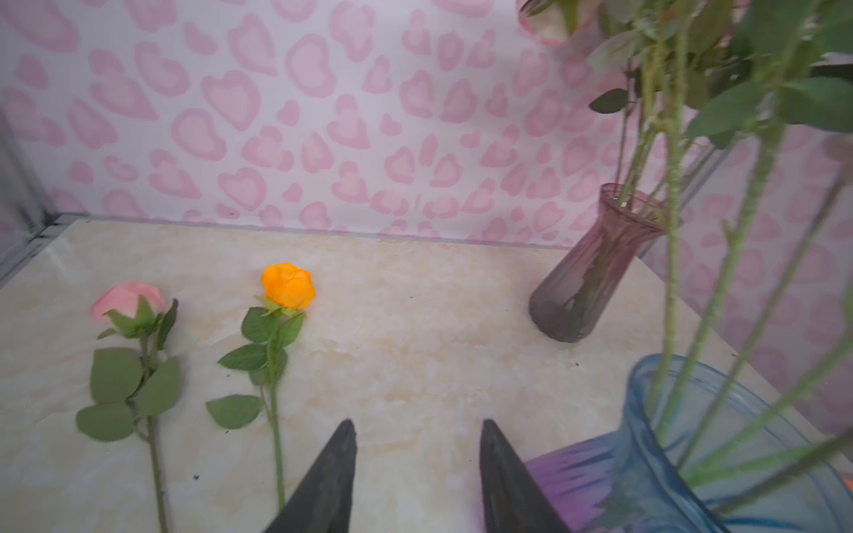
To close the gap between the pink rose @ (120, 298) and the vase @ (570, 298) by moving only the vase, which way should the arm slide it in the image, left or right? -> left
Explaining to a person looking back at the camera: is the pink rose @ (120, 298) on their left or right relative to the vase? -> right
